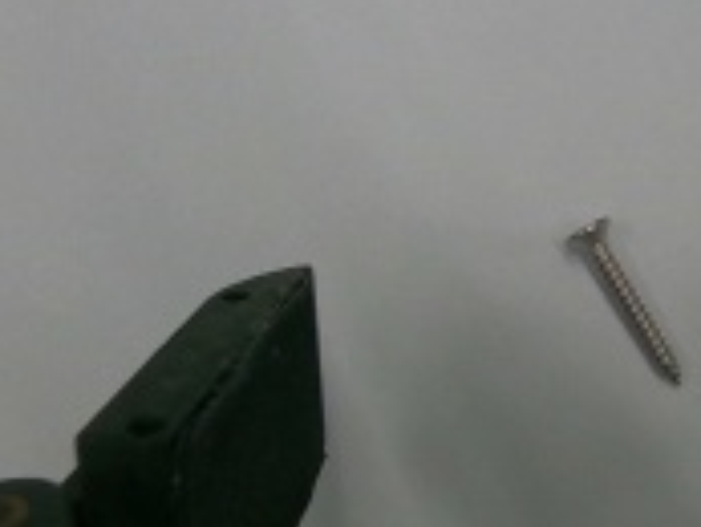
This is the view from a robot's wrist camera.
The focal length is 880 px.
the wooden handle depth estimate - not in frame
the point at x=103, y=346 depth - 0.130m
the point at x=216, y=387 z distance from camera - 0.074m
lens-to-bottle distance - no bottle visible
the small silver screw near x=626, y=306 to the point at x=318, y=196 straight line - 0.046m
